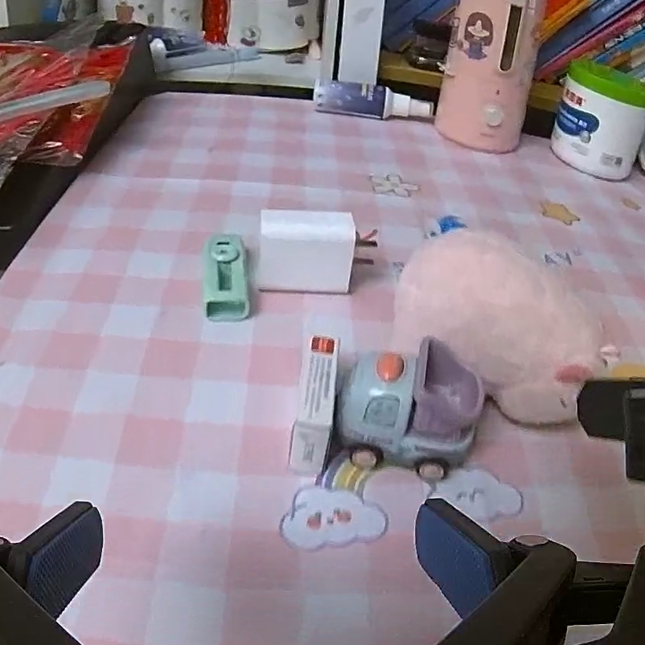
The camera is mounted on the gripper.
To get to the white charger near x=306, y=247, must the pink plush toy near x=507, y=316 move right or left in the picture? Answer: left
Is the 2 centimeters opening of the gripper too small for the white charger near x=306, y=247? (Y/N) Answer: Y.
